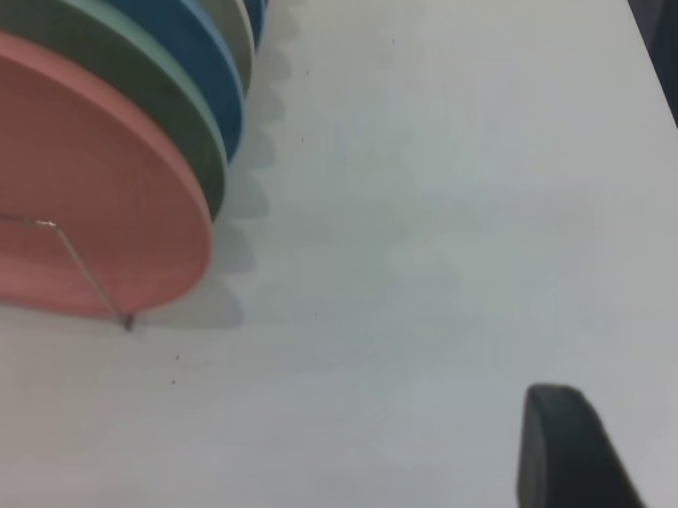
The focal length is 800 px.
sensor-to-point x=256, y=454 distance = 42.1 centimetres
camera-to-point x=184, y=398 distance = 43.4 centimetres
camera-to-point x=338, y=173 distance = 51.3 centimetres
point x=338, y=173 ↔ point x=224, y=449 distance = 18.8 centimetres
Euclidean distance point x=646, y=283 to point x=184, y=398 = 27.6 centimetres
